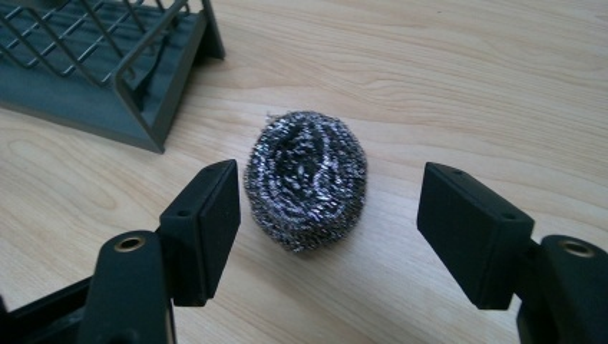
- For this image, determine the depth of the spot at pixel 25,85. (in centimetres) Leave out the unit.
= 20.4
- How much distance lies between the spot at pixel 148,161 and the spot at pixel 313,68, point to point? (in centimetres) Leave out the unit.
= 13.1
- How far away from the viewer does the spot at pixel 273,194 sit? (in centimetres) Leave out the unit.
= 13.3
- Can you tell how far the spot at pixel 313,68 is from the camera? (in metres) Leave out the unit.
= 0.231
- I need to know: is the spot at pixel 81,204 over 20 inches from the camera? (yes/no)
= No.
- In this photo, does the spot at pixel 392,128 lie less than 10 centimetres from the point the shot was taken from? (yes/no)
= No.
